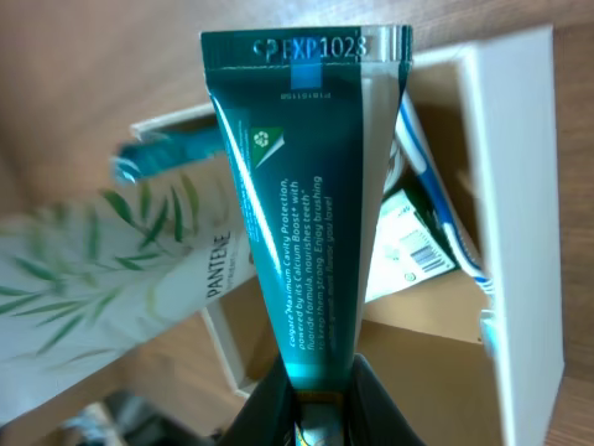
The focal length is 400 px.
Q1. Does the spot at (183,285) fall at a range of less than 26 cm from the camera? Return a boolean.
A1. true

Q2. Does the spot at (81,37) fall at a range of less than 20 cm from the camera? Return a boolean.
A2. false

Q3. Does the spot at (297,206) fall at a range of less than 10 cm from the camera? Return a boolean.
A3. true

Q4. Does the spot at (102,268) fall at a range of less than 20 cm from the camera? Return a boolean.
A4. true

Q5. Does the spot at (400,139) fall at a range of less than 10 cm from the camera? Return a boolean.
A5. false

Q6. Does the spot at (56,107) fall at a range of less than 100 cm from the camera? Return a boolean.
A6. true

Q7. I want to know how far the spot at (210,411) is from the camera.
A7. approximately 63.1 cm

